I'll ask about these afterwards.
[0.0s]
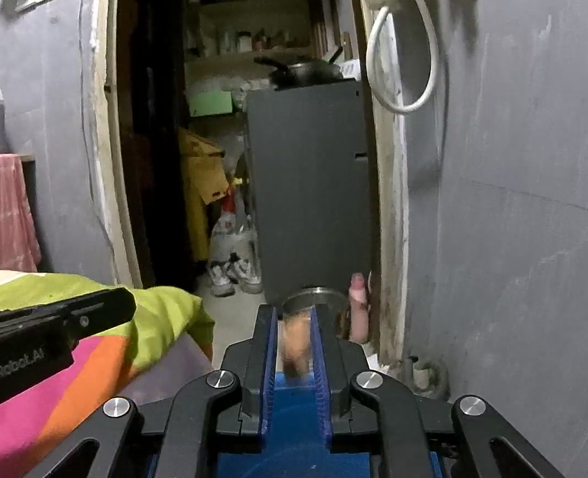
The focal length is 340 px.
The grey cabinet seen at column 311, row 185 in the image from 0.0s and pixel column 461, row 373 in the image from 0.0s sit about 76.9 cm from each other.
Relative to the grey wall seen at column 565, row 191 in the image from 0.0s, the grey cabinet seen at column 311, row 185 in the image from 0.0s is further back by 78.5 cm.
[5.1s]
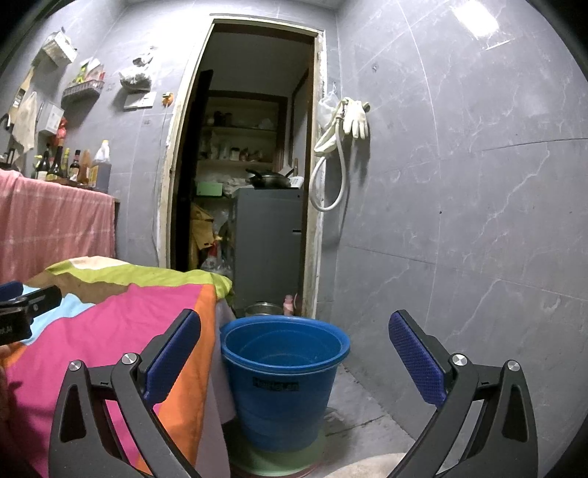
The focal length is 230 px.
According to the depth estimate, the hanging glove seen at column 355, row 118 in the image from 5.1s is 79.1 cm from the camera.
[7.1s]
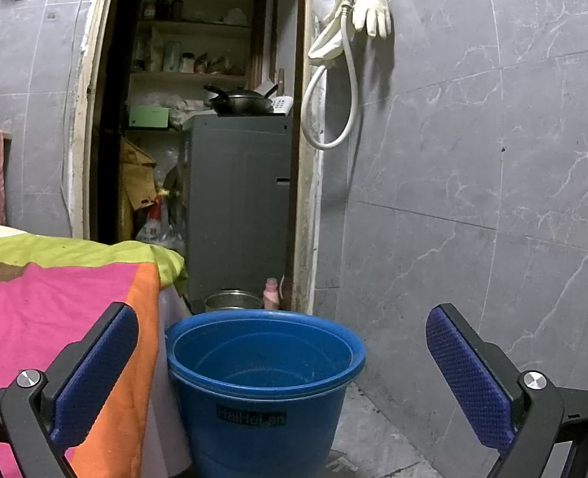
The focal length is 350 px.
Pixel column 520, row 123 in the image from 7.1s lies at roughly 47.5 cm from the camera.
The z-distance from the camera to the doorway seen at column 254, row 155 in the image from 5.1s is 220.2 cm.
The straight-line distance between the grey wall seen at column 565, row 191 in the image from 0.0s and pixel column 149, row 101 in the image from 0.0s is 157.0 cm.
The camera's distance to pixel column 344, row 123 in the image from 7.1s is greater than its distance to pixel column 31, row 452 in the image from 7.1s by 99.5 cm.
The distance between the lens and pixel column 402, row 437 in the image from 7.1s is 79.1 cm.
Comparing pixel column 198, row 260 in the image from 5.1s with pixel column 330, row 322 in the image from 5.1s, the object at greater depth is pixel column 198, row 260 in the image from 5.1s.
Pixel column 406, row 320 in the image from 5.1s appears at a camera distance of 9.7 cm.
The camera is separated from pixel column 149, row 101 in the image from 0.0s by 136.9 cm.
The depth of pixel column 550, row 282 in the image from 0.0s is 41.9 cm.
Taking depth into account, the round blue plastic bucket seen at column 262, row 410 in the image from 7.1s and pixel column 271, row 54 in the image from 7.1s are 215.6 cm apart.
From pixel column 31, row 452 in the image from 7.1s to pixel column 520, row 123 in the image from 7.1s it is 65.7 cm.
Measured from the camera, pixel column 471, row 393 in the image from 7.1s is 8.2 cm away.
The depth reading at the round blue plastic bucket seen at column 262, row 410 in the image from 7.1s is 33.5 cm.
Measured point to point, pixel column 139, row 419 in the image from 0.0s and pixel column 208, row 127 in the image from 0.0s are 196.0 cm apart.
